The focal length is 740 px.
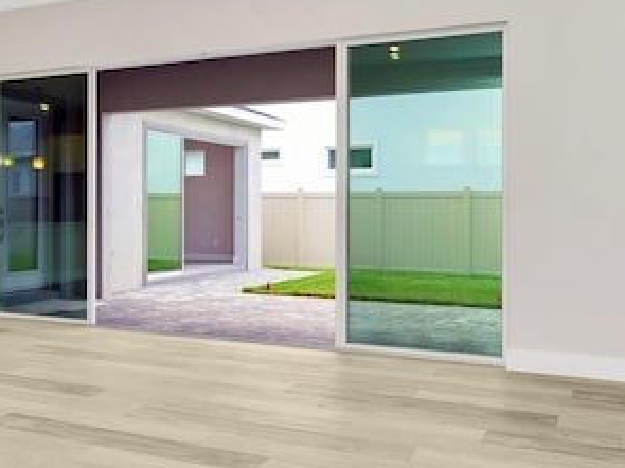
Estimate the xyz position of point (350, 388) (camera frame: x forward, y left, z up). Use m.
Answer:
(4.54, -0.21, -0.93)

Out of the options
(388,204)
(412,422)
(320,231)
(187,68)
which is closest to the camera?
(412,422)

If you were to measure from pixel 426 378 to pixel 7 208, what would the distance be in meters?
4.53

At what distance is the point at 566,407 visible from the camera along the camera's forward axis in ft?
14.0

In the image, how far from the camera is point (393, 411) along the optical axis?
13.2 ft

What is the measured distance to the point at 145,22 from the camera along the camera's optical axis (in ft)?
20.6

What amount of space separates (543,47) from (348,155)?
60.3 inches

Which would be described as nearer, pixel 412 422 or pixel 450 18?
pixel 412 422

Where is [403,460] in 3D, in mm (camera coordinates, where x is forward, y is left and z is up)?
(3242, -376, -966)

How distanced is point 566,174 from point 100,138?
19.7 feet

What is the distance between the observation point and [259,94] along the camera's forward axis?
7965mm

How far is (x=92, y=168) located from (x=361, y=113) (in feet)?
8.84

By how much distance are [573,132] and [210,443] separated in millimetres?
3214

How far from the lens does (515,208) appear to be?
17.3 feet

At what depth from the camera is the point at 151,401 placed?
4.08m

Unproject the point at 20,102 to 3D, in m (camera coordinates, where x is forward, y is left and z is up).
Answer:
(7.03, 2.91, 1.31)

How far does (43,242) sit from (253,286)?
4.14m

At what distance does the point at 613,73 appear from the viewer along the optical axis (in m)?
5.01

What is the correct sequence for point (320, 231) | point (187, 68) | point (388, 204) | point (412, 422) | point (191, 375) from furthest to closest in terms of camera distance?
point (320, 231) > point (187, 68) > point (388, 204) > point (191, 375) > point (412, 422)

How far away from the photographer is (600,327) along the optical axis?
5069 millimetres

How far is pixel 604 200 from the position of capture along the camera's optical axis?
504 centimetres

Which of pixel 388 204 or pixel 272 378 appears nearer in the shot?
pixel 272 378

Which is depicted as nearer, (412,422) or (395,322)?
(412,422)
